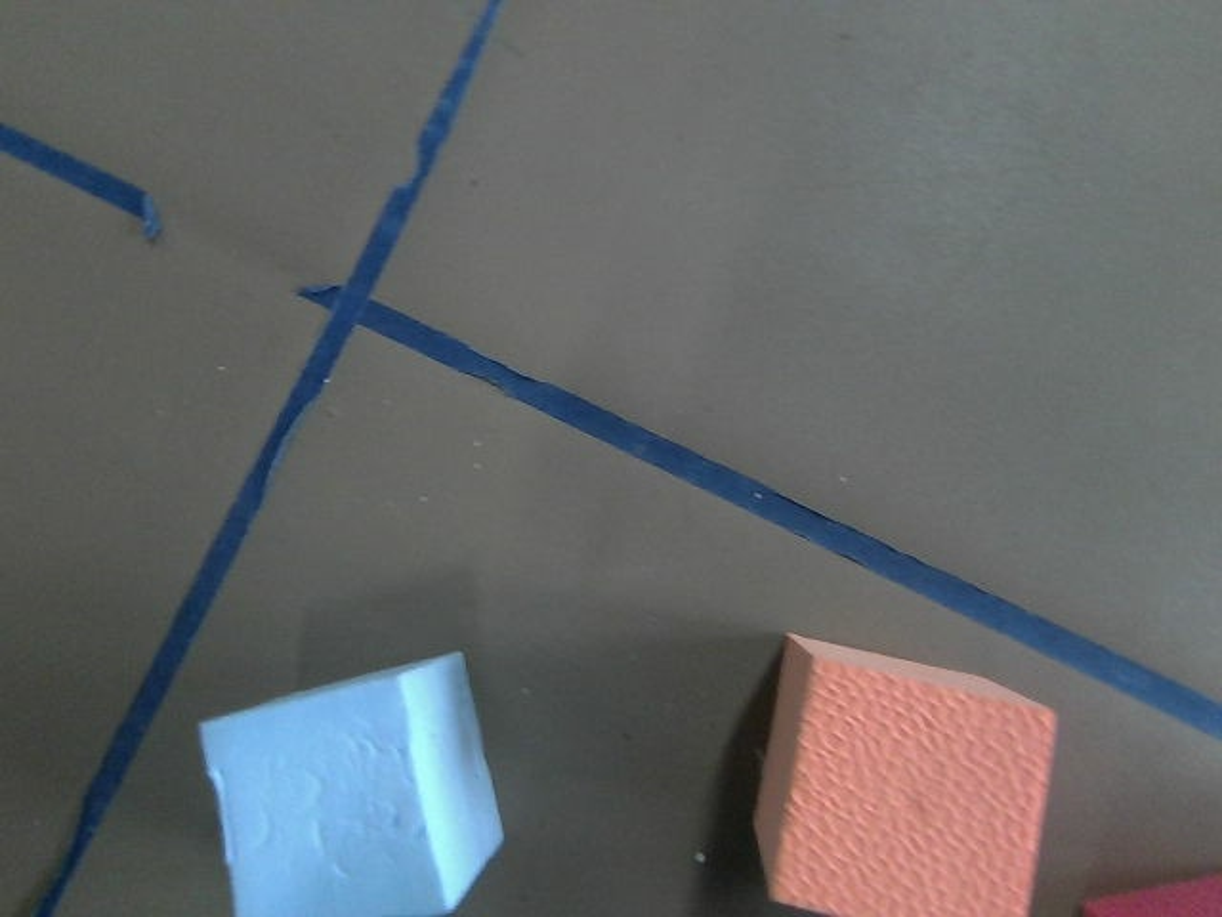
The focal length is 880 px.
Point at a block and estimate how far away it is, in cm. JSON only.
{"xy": [354, 784], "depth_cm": 23.1}
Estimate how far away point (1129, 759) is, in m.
0.27
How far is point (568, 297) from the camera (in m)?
0.30
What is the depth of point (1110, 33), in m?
0.29
